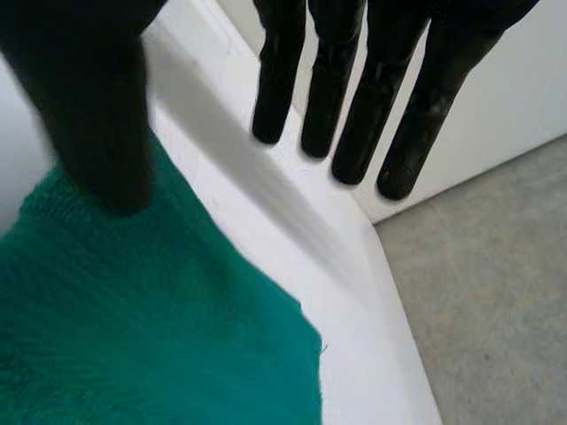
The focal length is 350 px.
Query: Depth estimate for point <499, 365>, please. Report lengths in cm. Roughly is fine. Number only.
Result: 53
Query: Report the depth value at point <473, 277>. Report lengths in cm. Roughly is fine. Number only.
Result: 64
Query: what depth is point <246, 15> at
Report lengths in cm. Roughly is fine. Number only.
Result: 54
Query: Which object lies further away from the lens, point <462, 226> or point <368, 254>?
Result: point <462, 226>
Query: Find the distance between point <368, 254> and point <470, 104>. Report lengths in cm. Roughly is fine. Number only.
Result: 34
